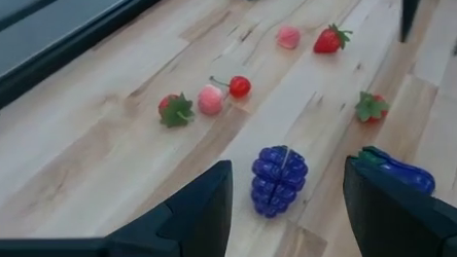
Operator: Lateral offset, tool tip to the red strawberry at pixel column 332, row 39? No need to be exact.
Robot: 89 mm to the right
Operator: Would you say the roundish purple fruit is less than 300 mm from the gripper's fingertips? (yes/no)
Robot: yes
Operator: Would the gripper still be short of the red strawberry at pixel column 332, row 39 after advancing 200 mm in the direction it points? (yes/no)
Robot: yes
